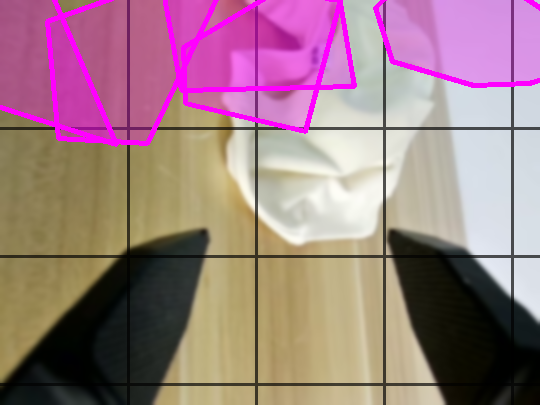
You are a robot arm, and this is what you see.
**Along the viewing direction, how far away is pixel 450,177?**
Close to 55.9 cm.

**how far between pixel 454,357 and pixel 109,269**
The distance is about 8.6 cm.

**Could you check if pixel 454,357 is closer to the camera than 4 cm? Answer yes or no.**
No.

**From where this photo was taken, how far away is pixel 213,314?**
Depth: 16.6 cm.

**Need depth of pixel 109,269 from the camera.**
Looks like 6.3 cm.

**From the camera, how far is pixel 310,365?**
It's about 22.1 cm away.

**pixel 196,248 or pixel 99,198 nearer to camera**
Pixel 196,248 is closest.

